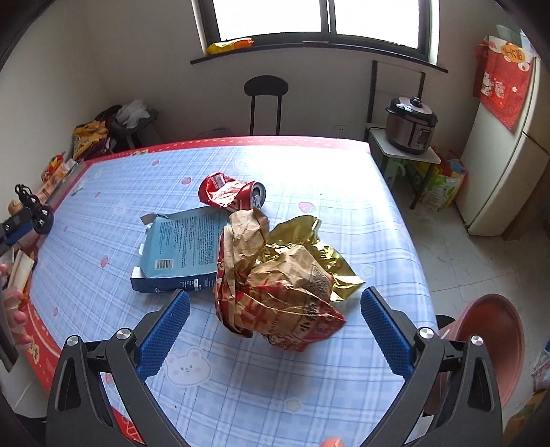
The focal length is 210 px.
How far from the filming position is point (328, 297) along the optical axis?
0.197 m

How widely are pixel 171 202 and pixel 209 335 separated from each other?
279mm

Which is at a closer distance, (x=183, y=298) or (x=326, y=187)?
(x=183, y=298)

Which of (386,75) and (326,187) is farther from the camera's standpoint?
(386,75)

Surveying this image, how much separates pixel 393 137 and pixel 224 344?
3.786ft

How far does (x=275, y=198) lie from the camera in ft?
1.186

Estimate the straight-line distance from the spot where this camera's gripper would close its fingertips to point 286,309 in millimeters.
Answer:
57

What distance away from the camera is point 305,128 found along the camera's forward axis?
4.095ft

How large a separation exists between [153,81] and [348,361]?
1.582m

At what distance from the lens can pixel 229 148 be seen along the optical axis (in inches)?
19.22

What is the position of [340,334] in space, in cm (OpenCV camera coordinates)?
(7.7, 12.2, 21.5)

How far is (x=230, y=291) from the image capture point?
193 millimetres

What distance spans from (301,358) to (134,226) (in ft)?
1.269

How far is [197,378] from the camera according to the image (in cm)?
19.8

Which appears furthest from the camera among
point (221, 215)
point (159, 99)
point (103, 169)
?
point (159, 99)

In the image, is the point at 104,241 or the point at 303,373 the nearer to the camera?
the point at 303,373

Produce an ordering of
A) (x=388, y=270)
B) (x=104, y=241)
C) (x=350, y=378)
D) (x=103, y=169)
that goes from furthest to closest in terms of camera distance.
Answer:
(x=103, y=169) → (x=104, y=241) → (x=388, y=270) → (x=350, y=378)

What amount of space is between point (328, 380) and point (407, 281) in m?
0.147

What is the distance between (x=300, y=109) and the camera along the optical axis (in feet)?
3.757

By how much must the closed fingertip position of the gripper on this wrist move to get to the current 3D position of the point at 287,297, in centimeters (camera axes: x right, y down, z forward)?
(1.1, 2.4, 5.0)

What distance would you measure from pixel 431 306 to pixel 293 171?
33.2 cm

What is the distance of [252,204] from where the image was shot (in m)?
0.307

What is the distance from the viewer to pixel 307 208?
34.0 cm

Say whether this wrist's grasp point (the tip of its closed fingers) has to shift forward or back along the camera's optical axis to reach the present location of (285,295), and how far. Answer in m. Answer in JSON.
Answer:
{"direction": "forward", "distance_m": 0.050}

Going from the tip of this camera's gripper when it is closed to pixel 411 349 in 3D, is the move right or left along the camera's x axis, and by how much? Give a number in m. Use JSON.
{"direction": "right", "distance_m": 0.051}

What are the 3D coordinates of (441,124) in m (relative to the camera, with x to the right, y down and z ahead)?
(1.185, -0.732, 0.999)

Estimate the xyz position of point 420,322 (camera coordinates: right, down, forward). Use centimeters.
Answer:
(16.1, 10.3, 17.5)
